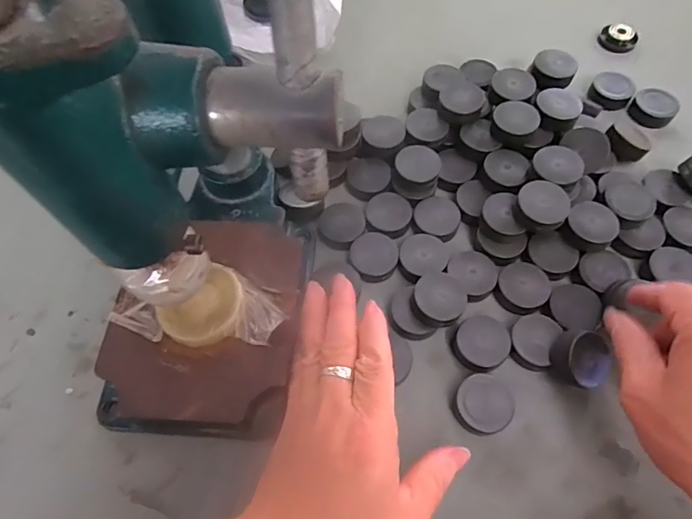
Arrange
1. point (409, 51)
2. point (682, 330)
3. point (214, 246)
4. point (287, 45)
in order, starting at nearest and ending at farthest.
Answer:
point (287, 45) < point (682, 330) < point (214, 246) < point (409, 51)

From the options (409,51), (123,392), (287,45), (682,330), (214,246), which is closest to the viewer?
(287,45)

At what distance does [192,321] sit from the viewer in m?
0.267

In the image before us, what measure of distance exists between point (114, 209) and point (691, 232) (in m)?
0.353

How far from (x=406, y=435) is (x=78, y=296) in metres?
0.241

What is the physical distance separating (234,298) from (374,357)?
0.089 metres

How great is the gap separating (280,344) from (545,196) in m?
0.195

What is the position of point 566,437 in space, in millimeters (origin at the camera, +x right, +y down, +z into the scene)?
(128, 103, 274)

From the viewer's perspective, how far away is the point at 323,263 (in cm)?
32.8

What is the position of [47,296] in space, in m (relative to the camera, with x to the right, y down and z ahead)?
(-0.209, 0.026, 0.330)

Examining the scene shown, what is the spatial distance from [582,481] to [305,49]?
0.264 m

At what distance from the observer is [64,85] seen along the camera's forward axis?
4.77 inches

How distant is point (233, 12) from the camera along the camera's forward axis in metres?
0.447

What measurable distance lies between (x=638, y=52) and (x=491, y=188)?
0.747 feet

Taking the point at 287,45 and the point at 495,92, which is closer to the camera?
the point at 287,45

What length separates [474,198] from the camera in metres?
0.340

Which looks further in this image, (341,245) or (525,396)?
(341,245)

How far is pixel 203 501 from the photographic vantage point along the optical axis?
0.880ft

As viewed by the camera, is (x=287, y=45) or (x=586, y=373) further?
(x=586, y=373)

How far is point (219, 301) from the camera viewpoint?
0.889 feet

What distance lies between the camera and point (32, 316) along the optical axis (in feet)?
1.060

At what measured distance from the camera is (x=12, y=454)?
0.920ft

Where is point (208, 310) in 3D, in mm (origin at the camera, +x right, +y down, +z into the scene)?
(-79, 29, 269)
